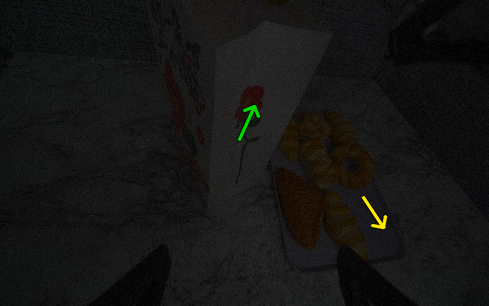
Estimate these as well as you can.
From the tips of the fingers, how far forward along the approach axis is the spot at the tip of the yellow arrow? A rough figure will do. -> 206 mm
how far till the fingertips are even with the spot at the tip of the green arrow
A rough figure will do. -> 97 mm
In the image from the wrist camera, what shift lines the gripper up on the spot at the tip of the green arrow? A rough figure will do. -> Right 4 mm, up 56 mm
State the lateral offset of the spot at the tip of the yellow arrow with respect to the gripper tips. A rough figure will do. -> Right 292 mm
